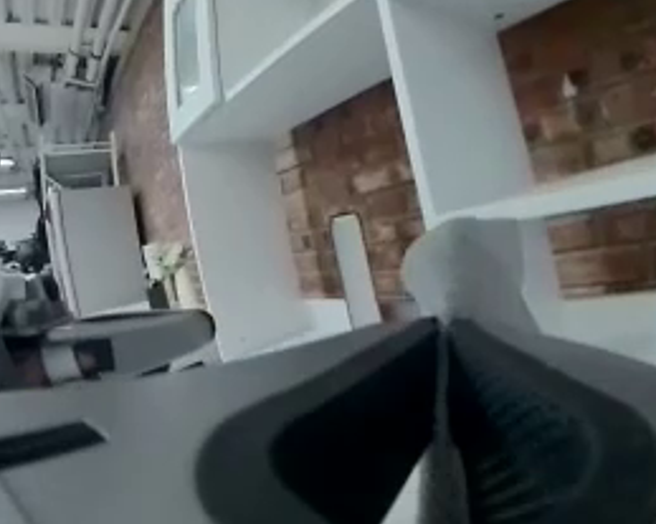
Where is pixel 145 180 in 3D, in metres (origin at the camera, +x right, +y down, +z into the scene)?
(-1.210, -0.463, 2.524)

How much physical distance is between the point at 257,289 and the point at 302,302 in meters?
0.125

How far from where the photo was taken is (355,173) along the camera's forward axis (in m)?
0.875

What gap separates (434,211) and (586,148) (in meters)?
0.320

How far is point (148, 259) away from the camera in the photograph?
2164mm

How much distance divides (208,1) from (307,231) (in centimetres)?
63.5

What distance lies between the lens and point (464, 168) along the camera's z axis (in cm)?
36.9

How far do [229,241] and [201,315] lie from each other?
691mm

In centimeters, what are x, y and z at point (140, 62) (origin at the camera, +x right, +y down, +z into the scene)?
(-134.7, -122.8, 236.7)

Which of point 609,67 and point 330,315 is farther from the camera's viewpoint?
point 330,315

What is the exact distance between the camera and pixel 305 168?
102.8 cm

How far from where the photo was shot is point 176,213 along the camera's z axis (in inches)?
80.79

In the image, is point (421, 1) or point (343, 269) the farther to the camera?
point (343, 269)

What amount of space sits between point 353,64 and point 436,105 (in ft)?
0.863

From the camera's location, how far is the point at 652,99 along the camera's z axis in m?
0.356

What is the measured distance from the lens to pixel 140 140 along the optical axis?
2502mm

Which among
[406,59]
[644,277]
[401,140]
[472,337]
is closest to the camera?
[472,337]

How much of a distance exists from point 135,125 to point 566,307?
2895 mm

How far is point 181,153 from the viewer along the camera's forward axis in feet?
2.892

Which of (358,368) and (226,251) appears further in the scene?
(226,251)

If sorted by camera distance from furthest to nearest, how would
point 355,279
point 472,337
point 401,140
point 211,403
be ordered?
1. point 401,140
2. point 355,279
3. point 472,337
4. point 211,403

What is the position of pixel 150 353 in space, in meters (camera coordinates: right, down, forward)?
(-0.111, 0.060, 0.255)

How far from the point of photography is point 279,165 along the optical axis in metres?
1.130
